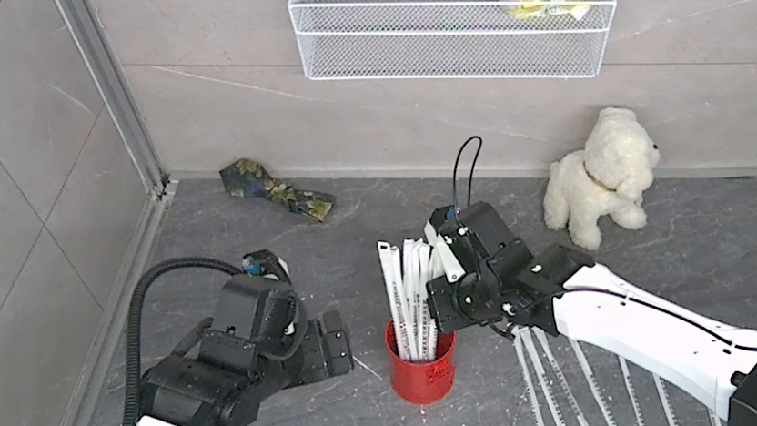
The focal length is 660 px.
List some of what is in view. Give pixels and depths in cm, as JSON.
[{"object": "white wire mesh basket", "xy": [497, 10], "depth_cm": 91.8}, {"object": "camouflage cloth piece", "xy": [247, 177], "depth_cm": 117.9}]
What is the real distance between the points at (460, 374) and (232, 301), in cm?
47.4
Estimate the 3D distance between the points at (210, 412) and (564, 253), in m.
0.354
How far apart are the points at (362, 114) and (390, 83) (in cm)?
8.9
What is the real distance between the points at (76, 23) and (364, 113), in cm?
45.8
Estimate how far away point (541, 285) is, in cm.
62.9
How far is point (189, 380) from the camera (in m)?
0.528
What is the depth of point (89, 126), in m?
1.069
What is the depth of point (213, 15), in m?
1.021
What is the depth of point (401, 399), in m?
0.951
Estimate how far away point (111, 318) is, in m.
1.100
